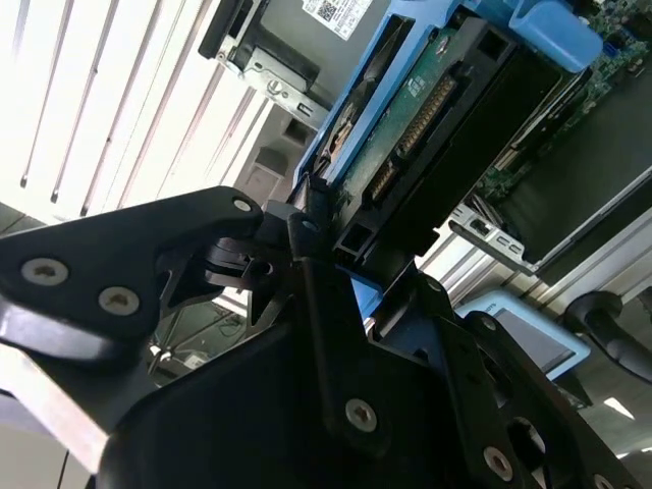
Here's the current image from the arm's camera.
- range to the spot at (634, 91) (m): 0.395
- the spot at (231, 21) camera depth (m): 0.269
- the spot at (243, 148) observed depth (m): 0.495
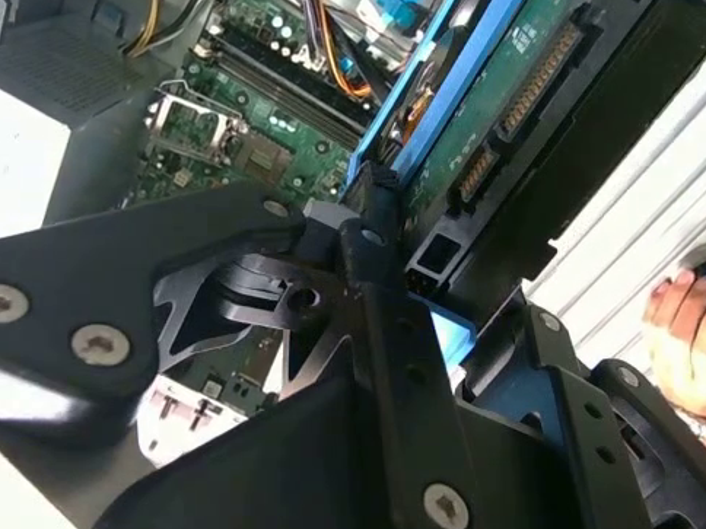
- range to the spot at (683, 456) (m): 0.095
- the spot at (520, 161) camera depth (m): 0.108
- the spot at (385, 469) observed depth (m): 0.064
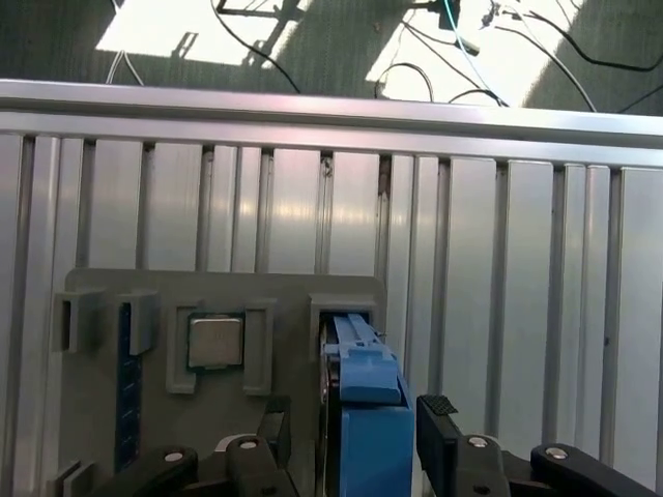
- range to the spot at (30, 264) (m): 0.272
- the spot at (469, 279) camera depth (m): 0.279
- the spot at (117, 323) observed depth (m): 0.238
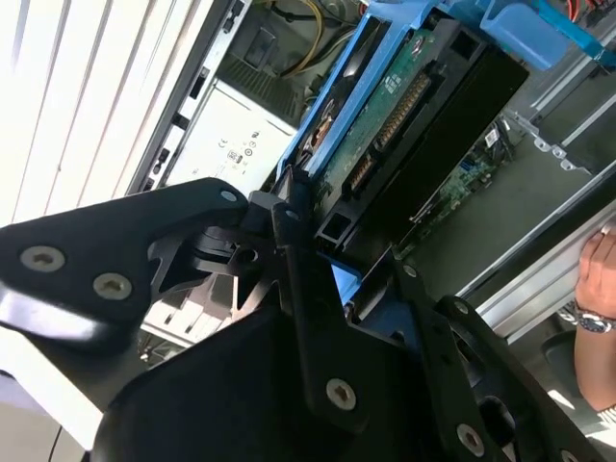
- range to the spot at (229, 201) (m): 0.107
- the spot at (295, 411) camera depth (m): 0.063
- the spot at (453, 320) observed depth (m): 0.112
